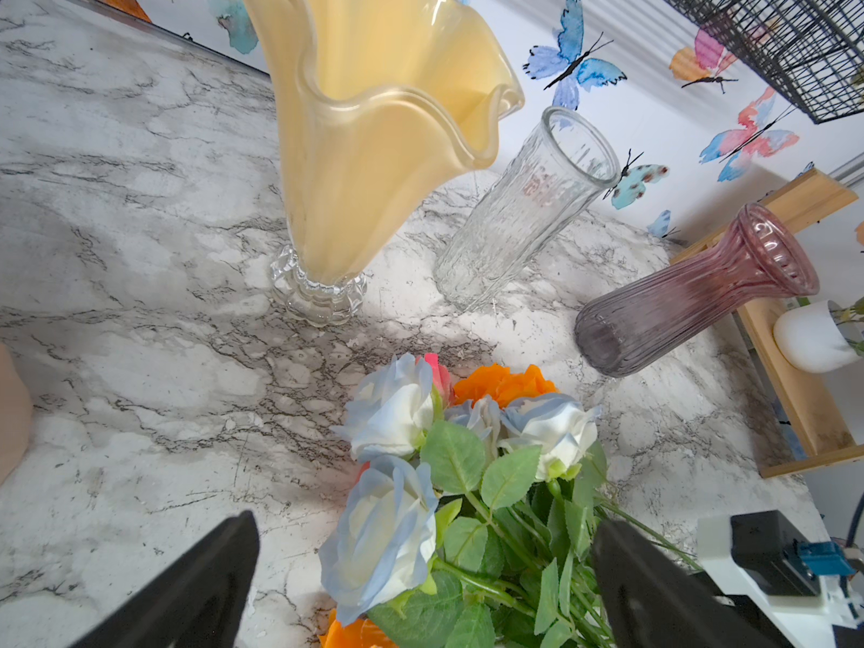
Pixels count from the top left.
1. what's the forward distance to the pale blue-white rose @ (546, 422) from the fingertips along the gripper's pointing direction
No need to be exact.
115 millimetres
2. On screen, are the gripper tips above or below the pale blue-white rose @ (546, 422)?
Below
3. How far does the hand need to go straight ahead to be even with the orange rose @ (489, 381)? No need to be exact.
200 millimetres
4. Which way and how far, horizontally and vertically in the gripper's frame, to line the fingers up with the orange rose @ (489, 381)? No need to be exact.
Right: 57 millimetres, down: 91 millimetres
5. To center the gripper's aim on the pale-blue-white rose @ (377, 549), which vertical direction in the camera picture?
Down
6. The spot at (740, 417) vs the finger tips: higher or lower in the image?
Higher
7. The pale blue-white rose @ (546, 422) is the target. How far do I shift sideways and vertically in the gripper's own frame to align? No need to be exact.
Right: 76 millimetres, down: 61 millimetres
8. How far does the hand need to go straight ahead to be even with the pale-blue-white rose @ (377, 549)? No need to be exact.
50 millimetres
